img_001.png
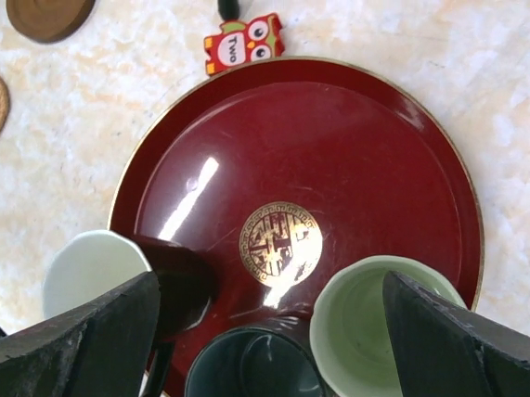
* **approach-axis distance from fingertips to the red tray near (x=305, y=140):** 19.2 centimeters
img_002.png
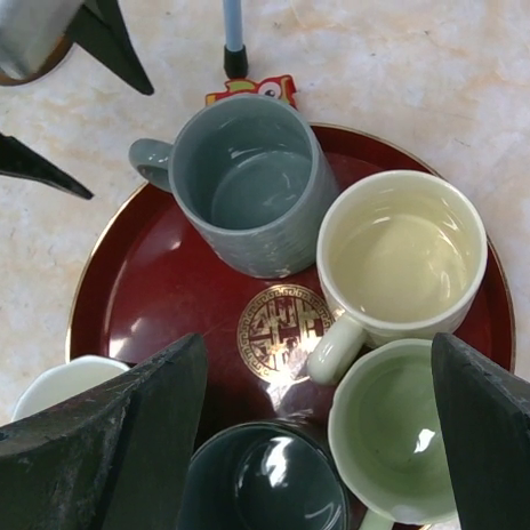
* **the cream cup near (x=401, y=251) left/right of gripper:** Right
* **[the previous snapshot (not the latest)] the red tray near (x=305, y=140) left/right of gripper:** Right
